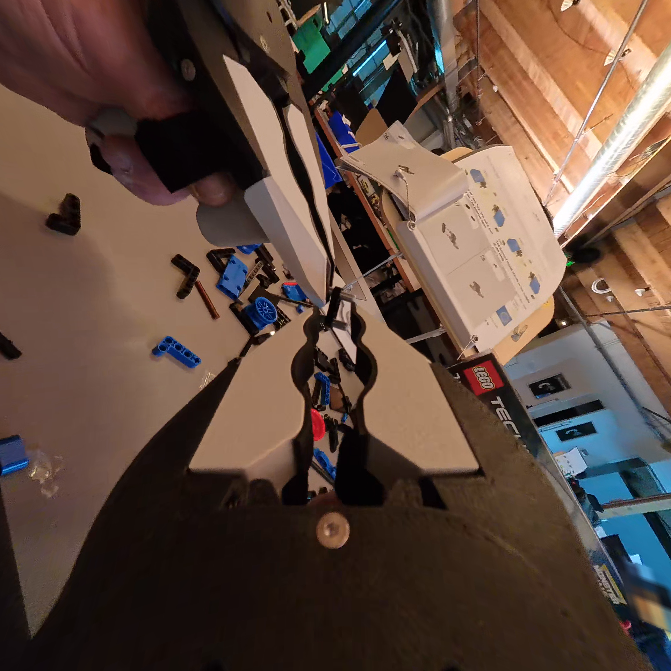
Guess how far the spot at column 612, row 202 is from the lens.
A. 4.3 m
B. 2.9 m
B. 2.9 m
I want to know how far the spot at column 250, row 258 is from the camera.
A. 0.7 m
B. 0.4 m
B. 0.4 m
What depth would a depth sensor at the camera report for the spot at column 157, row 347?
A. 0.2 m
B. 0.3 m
A. 0.2 m
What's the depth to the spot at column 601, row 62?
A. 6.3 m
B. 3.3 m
B. 3.3 m
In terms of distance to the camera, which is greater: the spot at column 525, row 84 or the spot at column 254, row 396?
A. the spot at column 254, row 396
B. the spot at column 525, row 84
B. the spot at column 525, row 84
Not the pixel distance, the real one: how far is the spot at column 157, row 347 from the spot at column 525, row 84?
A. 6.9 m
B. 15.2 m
A. 6.9 m
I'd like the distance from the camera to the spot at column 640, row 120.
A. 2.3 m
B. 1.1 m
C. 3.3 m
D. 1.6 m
A. 2.3 m
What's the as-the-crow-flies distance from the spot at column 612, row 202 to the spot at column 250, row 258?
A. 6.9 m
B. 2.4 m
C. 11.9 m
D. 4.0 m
D. 4.0 m
